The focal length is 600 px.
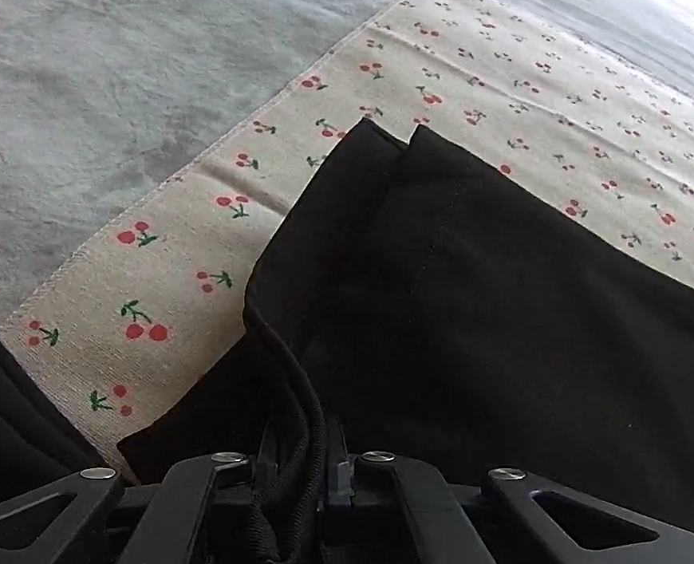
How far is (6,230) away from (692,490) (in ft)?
0.881

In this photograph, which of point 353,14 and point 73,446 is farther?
point 353,14

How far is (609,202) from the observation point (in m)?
0.314

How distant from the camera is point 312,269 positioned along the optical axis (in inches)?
7.76

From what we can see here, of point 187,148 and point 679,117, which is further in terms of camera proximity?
point 679,117

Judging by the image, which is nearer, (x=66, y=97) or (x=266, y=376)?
(x=266, y=376)

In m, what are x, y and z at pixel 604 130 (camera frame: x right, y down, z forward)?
(0.172, -0.101, 0.365)

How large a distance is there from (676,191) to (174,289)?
31.1 centimetres

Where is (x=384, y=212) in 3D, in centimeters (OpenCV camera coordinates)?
(1.3, -2.5, 21.4)

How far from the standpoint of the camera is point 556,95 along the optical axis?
381 millimetres

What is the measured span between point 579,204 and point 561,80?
140mm

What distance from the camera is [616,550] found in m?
0.068

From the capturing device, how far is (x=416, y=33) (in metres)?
0.385

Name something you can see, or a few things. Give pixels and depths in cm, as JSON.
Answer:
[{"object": "cherry-print cloth", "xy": [164, 246], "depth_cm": 21.7}, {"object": "black pants", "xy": [507, 310], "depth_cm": 19.9}, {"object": "grey sheet", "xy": [69, 55], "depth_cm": 28.5}]

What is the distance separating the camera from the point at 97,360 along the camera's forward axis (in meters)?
0.182

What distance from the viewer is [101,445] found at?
0.541ft

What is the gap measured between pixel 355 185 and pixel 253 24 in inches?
7.36

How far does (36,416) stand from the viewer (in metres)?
0.153
